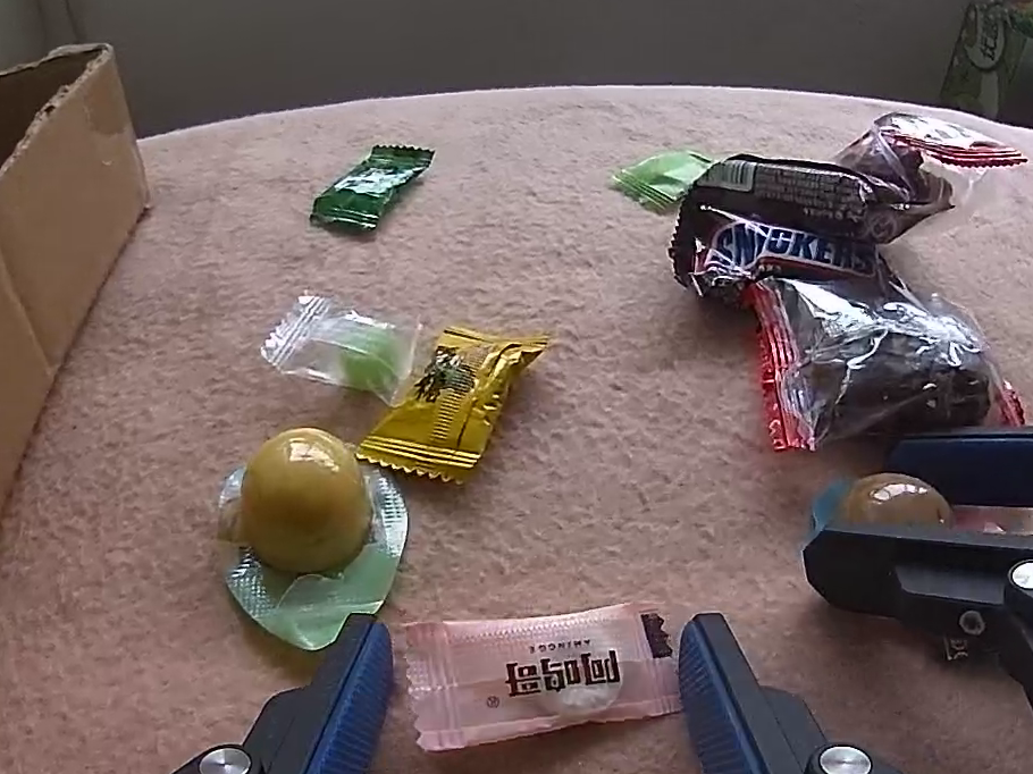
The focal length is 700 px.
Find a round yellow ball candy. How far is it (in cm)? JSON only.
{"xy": [302, 518], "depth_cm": 12.5}
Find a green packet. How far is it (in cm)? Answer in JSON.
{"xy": [378, 179], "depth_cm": 21.3}
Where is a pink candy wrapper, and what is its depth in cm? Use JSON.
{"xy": [517, 676], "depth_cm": 11.2}
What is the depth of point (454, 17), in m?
0.599
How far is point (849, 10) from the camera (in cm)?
66.3
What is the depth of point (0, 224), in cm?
12.1
